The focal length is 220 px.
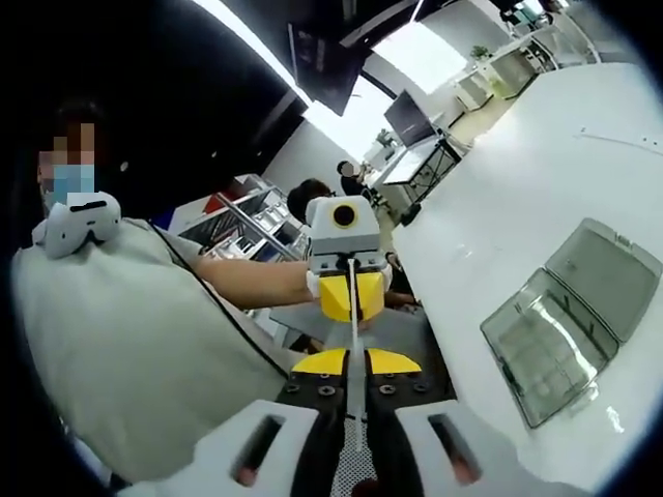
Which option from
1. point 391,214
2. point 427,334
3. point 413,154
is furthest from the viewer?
point 391,214

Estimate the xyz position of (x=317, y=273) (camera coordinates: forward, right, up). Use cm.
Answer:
(20.6, -2.8, -1.9)

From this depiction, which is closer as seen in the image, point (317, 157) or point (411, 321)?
point (411, 321)

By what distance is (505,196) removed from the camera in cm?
39.8

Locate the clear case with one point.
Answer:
(571, 331)

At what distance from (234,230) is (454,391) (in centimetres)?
268.4

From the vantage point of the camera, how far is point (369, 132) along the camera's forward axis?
369.1 cm

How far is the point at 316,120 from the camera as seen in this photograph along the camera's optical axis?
3.705 meters

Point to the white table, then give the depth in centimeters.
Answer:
(517, 197), 35.9 centimeters

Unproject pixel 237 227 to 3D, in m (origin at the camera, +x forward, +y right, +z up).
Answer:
(2.372, -1.304, 0.313)

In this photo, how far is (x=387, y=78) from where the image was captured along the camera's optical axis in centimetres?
340.9

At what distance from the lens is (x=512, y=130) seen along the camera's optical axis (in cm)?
49.9

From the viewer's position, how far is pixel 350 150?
389.7 cm

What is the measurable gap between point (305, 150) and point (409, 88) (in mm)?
2600

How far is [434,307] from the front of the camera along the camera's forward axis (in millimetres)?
396

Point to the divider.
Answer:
(354, 333)

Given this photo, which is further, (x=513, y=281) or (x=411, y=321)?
(x=411, y=321)

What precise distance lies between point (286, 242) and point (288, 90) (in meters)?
2.619

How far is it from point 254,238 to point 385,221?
1.958 meters

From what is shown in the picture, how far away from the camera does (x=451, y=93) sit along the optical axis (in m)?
3.322
